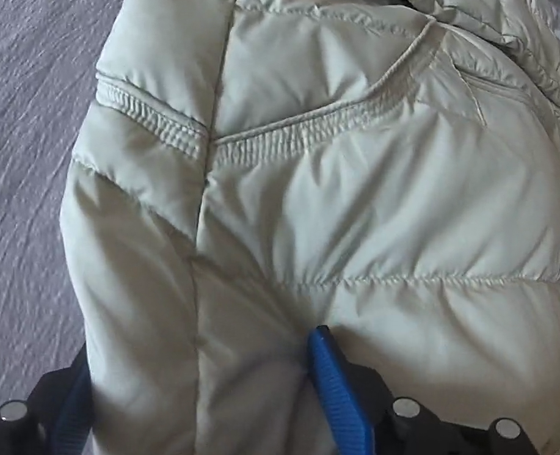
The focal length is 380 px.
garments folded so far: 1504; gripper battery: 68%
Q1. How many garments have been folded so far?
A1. 1504 garments

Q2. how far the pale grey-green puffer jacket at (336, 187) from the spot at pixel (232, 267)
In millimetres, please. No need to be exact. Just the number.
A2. 39

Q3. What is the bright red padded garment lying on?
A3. The padded garment is a pale grey-green, not bright red, and it's lying on a grey-purple fabric surface.

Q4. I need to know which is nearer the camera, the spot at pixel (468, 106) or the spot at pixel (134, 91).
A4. spot at pixel (134, 91)

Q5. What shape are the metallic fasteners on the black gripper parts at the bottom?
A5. Round

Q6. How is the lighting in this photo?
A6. The light is soft and rather dim, with gentle shadows in the folds.

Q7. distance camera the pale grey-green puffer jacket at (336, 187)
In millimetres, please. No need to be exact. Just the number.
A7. 112

